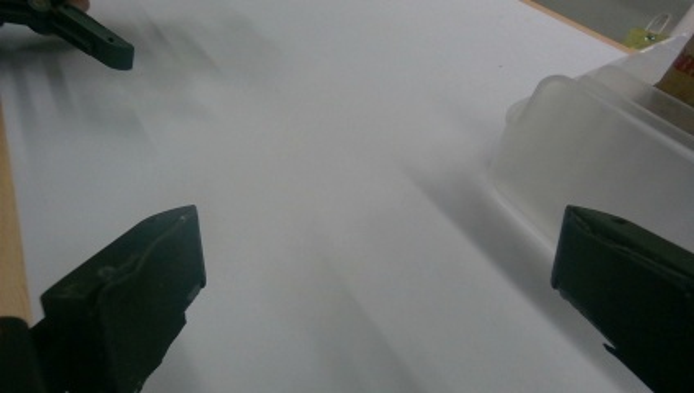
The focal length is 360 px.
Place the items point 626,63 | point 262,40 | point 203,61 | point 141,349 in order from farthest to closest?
point 262,40 > point 203,61 > point 626,63 > point 141,349

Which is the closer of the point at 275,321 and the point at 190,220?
the point at 190,220

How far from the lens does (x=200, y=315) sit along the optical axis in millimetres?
173

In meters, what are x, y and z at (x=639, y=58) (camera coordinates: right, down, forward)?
(0.186, -0.088, 0.225)

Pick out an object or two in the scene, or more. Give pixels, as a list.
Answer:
- container (591, 156)

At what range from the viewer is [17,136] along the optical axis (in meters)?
0.238

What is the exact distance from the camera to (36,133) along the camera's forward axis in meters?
0.241

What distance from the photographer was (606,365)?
0.553 feet

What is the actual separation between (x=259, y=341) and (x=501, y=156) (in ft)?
0.594

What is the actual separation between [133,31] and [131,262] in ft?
1.136

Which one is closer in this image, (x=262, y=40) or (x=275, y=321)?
(x=275, y=321)

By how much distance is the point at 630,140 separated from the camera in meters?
0.164

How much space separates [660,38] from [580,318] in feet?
4.916

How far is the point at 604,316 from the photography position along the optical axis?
0.239ft

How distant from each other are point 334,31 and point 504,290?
0.279 m

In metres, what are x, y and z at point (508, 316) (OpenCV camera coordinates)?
(0.083, 0.062, 0.181)

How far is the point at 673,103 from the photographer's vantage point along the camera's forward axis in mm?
186

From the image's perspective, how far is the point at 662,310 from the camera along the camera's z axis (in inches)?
2.42
